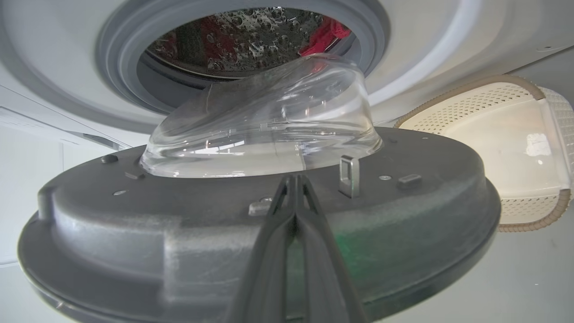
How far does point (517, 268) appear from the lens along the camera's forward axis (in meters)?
0.371

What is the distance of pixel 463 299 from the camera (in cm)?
45.0

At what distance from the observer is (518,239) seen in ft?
1.229

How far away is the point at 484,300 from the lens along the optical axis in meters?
0.412

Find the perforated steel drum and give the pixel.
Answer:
[233,40]

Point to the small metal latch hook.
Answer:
(348, 176)

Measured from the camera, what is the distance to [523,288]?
0.360m

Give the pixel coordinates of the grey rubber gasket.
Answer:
(116, 67)

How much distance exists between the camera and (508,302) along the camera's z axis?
1.238 ft

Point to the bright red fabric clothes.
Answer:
(325, 34)
